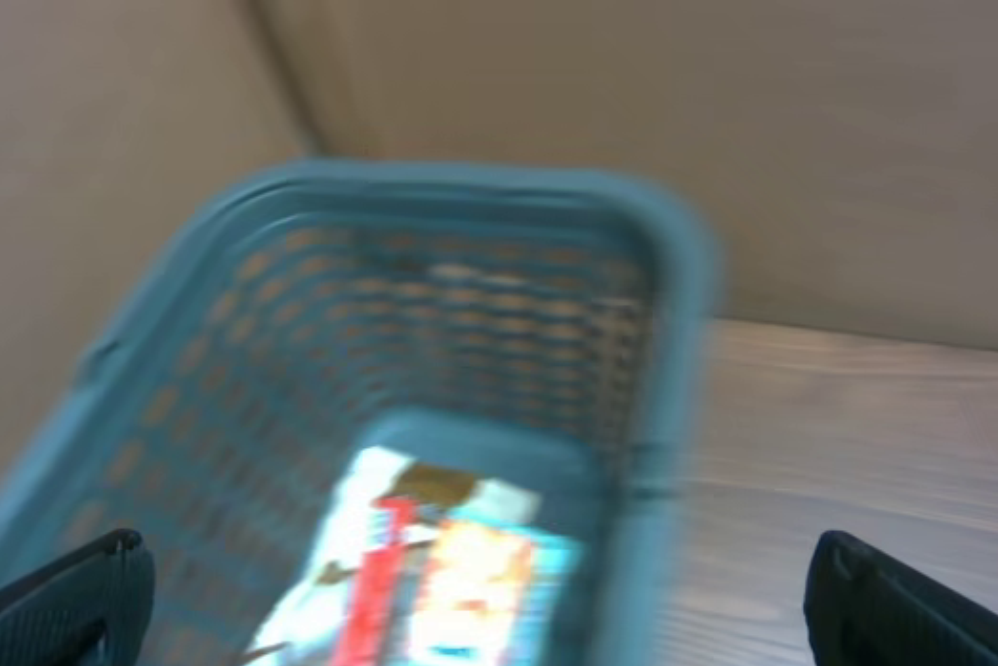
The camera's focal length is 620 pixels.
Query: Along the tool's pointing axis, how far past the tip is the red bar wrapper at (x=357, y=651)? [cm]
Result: About 22.2 centimeters
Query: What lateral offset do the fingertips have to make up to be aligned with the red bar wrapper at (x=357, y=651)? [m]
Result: Left by 0.079 meters
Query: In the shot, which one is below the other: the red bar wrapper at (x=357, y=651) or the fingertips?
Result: The red bar wrapper at (x=357, y=651)
